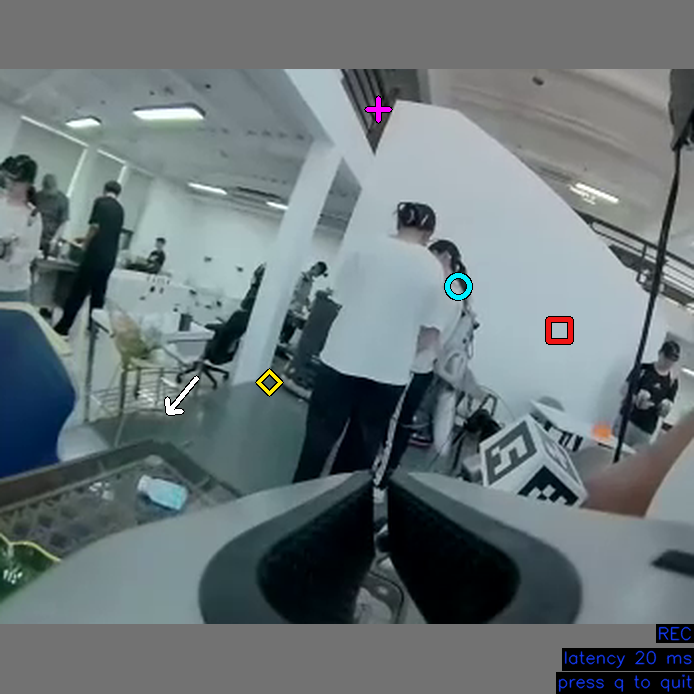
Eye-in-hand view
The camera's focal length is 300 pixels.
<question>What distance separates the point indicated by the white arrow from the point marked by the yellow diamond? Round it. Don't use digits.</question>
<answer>four feet</answer>
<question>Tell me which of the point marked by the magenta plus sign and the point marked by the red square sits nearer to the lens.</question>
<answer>the point marked by the red square</answer>
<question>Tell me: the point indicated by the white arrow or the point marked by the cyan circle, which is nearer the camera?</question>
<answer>the point marked by the cyan circle</answer>
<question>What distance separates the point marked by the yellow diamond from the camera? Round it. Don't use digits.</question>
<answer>ten feet</answer>
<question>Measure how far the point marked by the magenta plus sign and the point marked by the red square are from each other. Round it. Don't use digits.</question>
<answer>twelve feet</answer>
